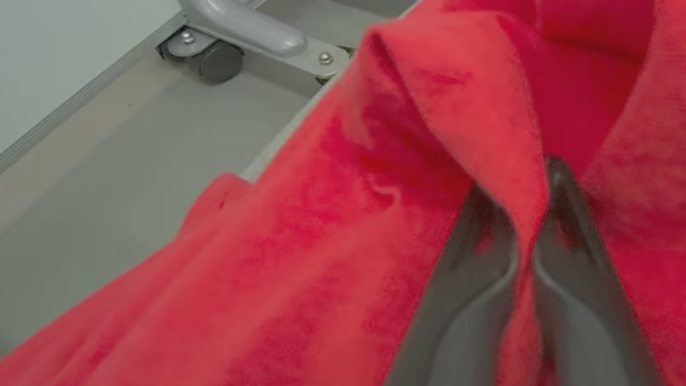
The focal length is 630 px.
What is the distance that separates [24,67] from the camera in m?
0.64

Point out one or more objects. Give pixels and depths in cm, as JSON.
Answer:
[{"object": "caster", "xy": [213, 64], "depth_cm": 75.5}]

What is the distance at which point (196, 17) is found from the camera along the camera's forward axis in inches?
28.59

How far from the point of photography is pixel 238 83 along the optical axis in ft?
2.54

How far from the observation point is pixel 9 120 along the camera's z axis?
0.65 metres
